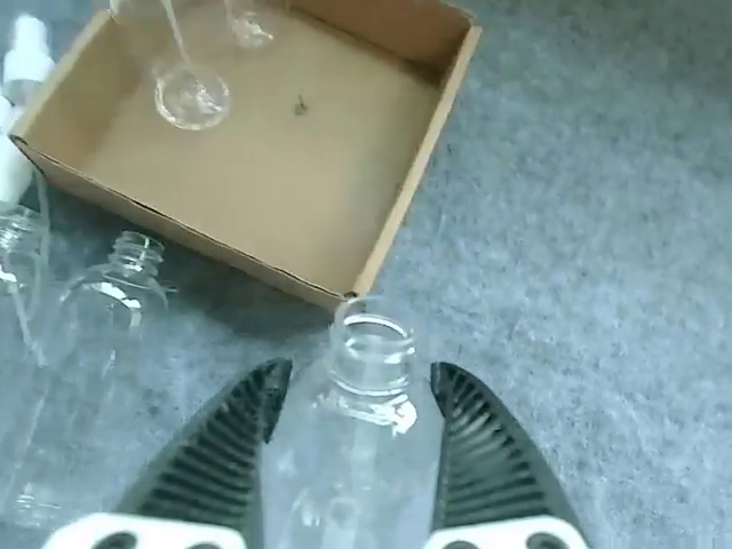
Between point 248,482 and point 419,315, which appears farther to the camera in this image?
point 419,315

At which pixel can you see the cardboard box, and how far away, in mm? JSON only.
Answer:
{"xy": [310, 160], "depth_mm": 261}

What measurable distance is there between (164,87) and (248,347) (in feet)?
0.451

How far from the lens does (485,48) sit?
300 millimetres

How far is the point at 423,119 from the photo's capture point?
277mm

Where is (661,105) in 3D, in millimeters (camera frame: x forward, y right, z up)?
(310, 170, 102)

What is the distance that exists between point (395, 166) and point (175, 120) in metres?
0.111

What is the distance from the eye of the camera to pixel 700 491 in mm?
245

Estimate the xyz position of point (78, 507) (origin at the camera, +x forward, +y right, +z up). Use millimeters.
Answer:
(202, -117, -91)

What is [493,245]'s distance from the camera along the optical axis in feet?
0.871

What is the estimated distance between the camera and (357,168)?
0.264m

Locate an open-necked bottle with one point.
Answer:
(368,344)

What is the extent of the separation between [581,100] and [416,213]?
0.416 feet

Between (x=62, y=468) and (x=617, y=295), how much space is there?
0.871 ft

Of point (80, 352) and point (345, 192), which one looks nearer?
point (80, 352)

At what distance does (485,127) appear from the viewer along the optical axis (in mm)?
285

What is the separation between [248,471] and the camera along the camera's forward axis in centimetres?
9.1

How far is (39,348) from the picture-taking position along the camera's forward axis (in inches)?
8.51

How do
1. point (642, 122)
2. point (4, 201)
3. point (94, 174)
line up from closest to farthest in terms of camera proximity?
point (4, 201) → point (94, 174) → point (642, 122)
